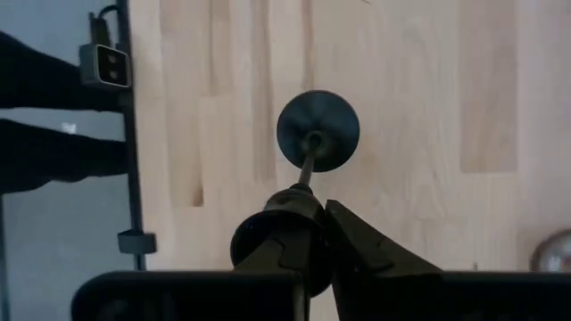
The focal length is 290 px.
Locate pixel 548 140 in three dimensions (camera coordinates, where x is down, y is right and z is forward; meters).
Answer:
(-0.021, 0.237, 0.260)

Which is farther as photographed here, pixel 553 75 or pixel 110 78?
pixel 110 78

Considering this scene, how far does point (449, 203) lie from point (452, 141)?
62mm

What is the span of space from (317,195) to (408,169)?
0.10 metres

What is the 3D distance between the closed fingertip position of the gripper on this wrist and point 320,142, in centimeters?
10.6

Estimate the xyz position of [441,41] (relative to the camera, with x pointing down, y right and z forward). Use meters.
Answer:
(-0.118, 0.149, 0.277)

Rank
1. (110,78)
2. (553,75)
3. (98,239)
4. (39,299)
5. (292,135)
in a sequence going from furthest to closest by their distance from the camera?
(39,299), (98,239), (110,78), (553,75), (292,135)

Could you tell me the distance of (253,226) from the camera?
88 mm

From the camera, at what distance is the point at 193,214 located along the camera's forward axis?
1.174ft

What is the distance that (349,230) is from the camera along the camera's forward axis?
7.8 cm

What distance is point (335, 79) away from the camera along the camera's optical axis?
0.30 metres

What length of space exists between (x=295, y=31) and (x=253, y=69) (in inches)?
2.41

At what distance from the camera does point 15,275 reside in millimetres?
1591

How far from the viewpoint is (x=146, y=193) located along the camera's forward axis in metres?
0.37

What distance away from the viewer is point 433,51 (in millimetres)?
279

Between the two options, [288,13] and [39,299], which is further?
[39,299]

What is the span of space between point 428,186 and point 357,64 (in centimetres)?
14.4

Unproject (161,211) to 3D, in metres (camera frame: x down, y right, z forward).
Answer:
(0.062, -0.161, 0.369)

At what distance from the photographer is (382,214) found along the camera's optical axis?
0.986ft

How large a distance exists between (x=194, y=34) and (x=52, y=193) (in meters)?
1.61

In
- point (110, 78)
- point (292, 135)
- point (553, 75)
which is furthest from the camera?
point (110, 78)

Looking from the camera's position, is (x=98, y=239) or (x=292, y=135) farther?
(x=98, y=239)

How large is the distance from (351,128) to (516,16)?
20.2cm

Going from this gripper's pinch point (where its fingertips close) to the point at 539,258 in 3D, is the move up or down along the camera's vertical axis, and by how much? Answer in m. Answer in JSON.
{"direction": "down", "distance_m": 0.068}

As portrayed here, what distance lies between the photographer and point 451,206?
28.3cm

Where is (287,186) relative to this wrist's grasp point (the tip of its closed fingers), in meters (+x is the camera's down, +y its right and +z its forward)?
(0.008, -0.010, 0.216)

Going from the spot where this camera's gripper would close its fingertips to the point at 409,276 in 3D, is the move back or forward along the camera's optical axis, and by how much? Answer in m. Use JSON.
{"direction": "back", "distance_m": 0.064}
